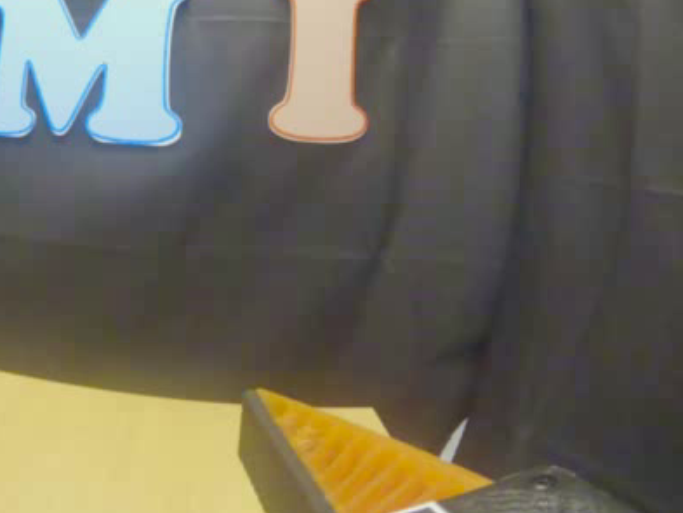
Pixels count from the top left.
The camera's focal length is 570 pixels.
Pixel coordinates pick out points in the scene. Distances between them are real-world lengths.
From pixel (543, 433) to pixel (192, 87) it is 77.1 cm.
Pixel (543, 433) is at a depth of 78.8 cm.
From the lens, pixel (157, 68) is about 72.4 cm away.
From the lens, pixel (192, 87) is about 74.4 cm away.
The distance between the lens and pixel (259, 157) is 78.6 cm.
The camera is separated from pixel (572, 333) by 77.3 cm.
